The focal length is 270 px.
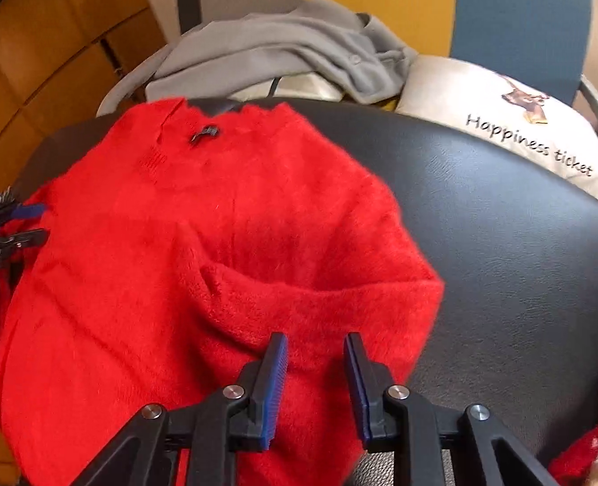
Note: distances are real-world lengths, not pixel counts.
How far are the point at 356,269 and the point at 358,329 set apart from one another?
0.116ft

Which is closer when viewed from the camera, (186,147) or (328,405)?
(328,405)

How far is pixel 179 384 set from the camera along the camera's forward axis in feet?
0.425

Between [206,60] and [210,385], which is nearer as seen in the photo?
[210,385]

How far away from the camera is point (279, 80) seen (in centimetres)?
48.0

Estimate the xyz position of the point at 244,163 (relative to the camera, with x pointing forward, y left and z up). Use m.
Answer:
(0.205, 0.043, 0.062)

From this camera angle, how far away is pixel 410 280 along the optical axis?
0.450 feet

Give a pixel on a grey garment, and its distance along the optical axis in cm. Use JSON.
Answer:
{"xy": [285, 50], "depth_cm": 45.2}

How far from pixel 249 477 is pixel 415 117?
29.7 cm

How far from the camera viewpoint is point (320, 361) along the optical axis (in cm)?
12.4

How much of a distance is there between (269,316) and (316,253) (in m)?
0.048

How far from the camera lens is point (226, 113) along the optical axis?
26.9 centimetres

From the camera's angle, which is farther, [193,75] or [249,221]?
[193,75]

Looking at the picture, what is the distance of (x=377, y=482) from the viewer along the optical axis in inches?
3.74

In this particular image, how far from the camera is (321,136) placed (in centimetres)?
21.0

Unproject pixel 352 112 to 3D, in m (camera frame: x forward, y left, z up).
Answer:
(0.238, -0.049, 0.126)

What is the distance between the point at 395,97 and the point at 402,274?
508 mm

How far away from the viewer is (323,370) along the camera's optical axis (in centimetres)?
12.2
